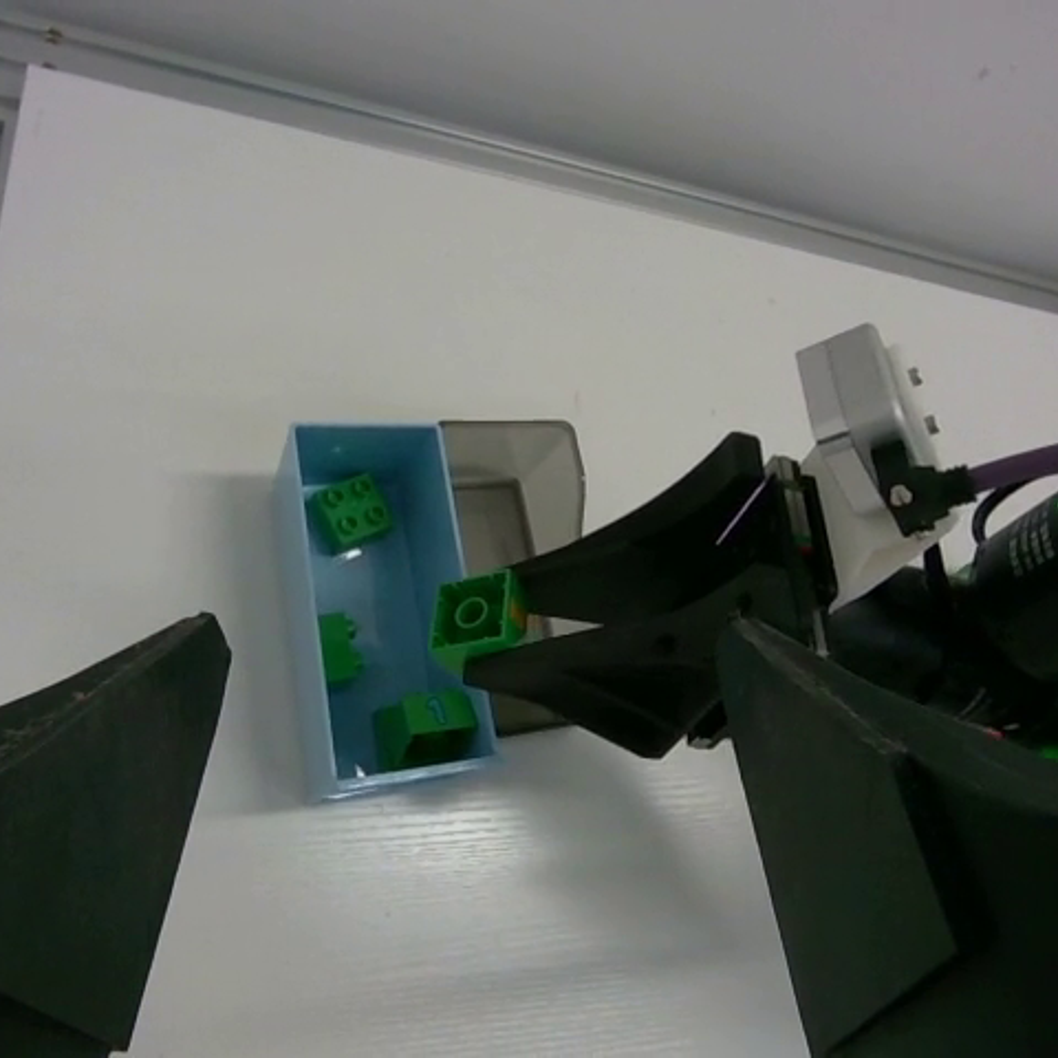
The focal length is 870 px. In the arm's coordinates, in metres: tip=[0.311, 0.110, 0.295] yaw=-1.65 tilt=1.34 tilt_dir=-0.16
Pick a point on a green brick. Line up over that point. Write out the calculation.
Green brick: pixel (349, 508)
Spot straight below the gripper: (276, 833)
Offset right in the image ≈ 0.018 m
Offset up in the image ≈ 0.157 m
Image right, in the arm's axes = (cos(yaw), sin(yaw)) = (cos(-1.65), sin(-1.65)) = (-0.079, -0.997)
Image up, in the arm's axes = (-sin(yaw), cos(yaw)) = (0.997, -0.079)
Move = offset right * image right + offset up * image up = 0.018 * (-0.079, -0.997) + 0.157 * (0.997, -0.079) = (0.155, -0.030) m
Target = tip + move = (0.311, 0.110) + (0.155, -0.030) = (0.466, 0.080) m
Distance to move = sqrt(0.155^2 + (-0.030)^2) = 0.158 m
Lined up to begin with (within 0.02 m)? 0.158 >= 0.02, so no
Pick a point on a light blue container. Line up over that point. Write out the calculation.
Light blue container: pixel (382, 583)
Spot straight below the gripper: (276, 833)
Offset right in the image ≈ 0.041 m
Offset up in the image ≈ 0.127 m
Image right, in the arm's axes = (cos(yaw), sin(yaw)) = (cos(-1.65), sin(-1.65)) = (-0.079, -0.997)
Image up, in the arm's axes = (-sin(yaw), cos(yaw)) = (0.997, -0.079)
Move = offset right * image right + offset up * image up = 0.041 * (-0.079, -0.997) + 0.127 * (0.997, -0.079) = (0.123, -0.051) m
Target = tip + move = (0.311, 0.110) + (0.123, -0.051) = (0.434, 0.059) m
Distance to move = sqrt(0.123^2 + (-0.051)^2) = 0.133 m
Lined up to begin with (within 0.02 m)? 0.133 >= 0.02, so no
